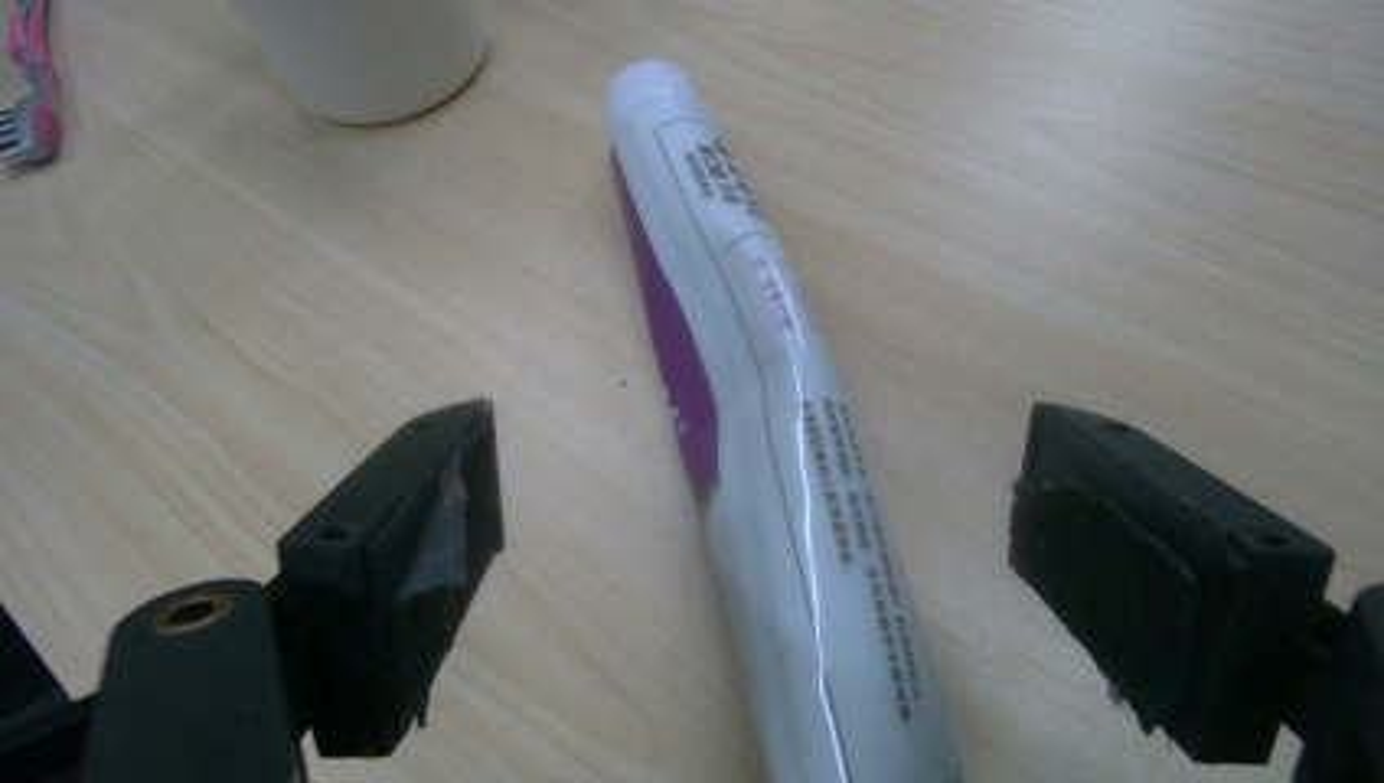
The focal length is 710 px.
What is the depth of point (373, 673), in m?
0.063
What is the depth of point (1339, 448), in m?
0.143
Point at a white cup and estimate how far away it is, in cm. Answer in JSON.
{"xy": [373, 53], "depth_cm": 21.5}
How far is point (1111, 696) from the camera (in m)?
0.123
